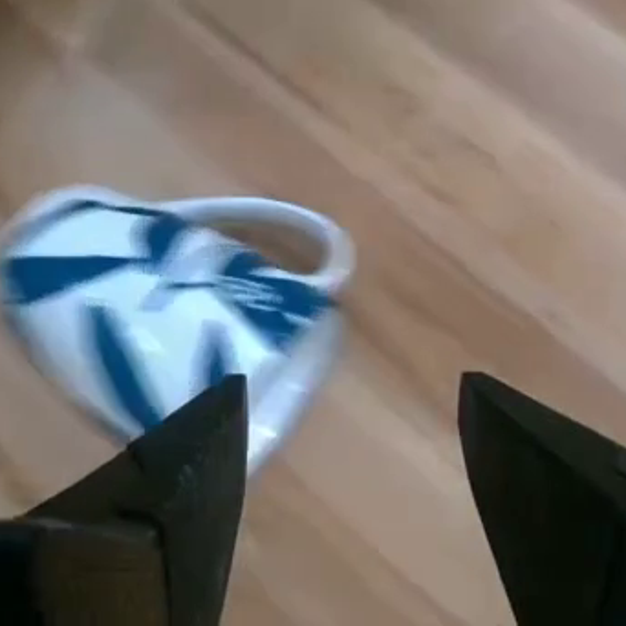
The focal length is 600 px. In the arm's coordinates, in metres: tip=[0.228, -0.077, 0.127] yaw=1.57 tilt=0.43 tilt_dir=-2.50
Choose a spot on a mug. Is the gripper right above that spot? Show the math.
Mug: pixel (151, 308)
Where the gripper would land: (417, 338)
Offset right in the image ≈ -0.075 m
Offset up in the image ≈ 0.014 m
Image right, in the arm's axes = (cos(yaw), sin(yaw)) = (cos(1.57), sin(1.57)) = (0.001, 1.000)
Image up, in the arm's axes = (-sin(yaw), cos(yaw)) = (-1.000, 0.001)
Move = offset right × image right + offset up × image up = -0.075 × (0.001, 1.000) + 0.014 × (-1.000, 0.001) = (-0.014, -0.075) m
Goal = tip + move = (0.228, -0.077) + (-0.014, -0.075) = (0.214, -0.152) m
Distance to move = √((-0.014)² + (-0.075)²) = 0.076 m
Lined up (within 0.02 m)? 0.076 ≥ 0.02, so no
